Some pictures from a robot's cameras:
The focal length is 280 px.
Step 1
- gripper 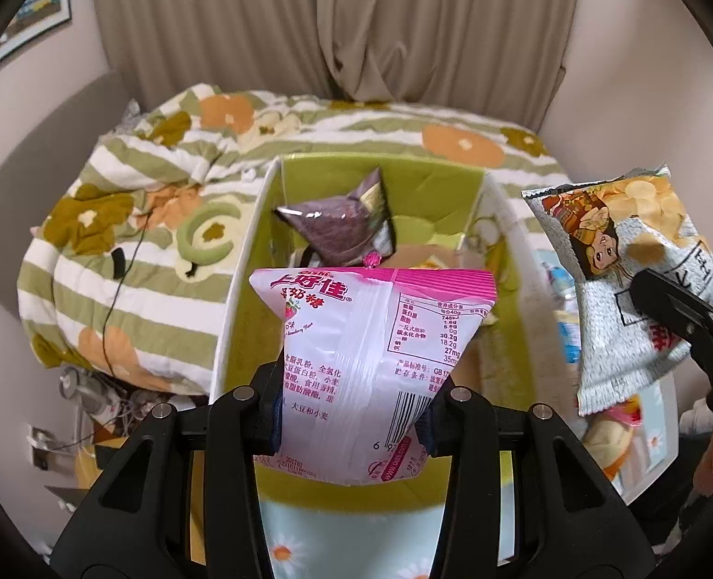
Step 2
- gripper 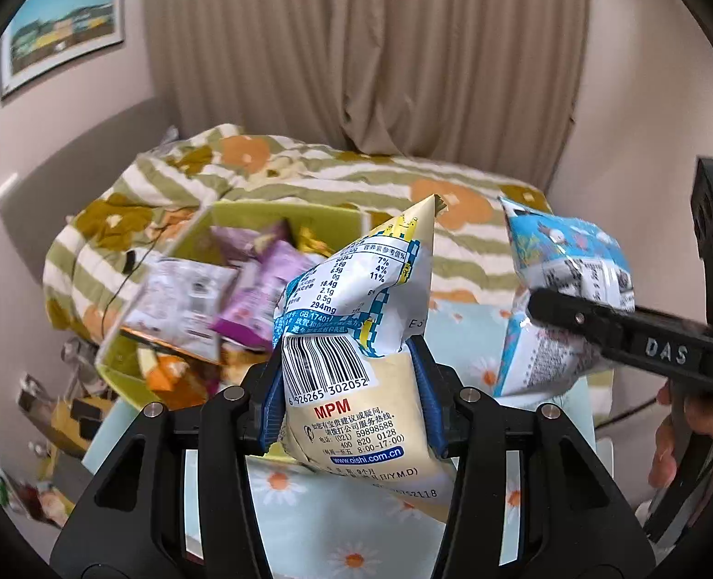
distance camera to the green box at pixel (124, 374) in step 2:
23.8 centimeters.
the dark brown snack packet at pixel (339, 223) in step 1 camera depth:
26.6 centimeters.
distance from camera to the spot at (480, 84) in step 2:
92.6 centimeters.
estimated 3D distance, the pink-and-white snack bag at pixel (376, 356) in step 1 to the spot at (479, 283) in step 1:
5.4 centimeters.
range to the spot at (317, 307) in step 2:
9.9 centimeters.
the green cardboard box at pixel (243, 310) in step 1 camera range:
20.1 centimeters.
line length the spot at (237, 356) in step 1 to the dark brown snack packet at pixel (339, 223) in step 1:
15.4 centimeters.
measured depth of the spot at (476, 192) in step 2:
95.3 centimeters.
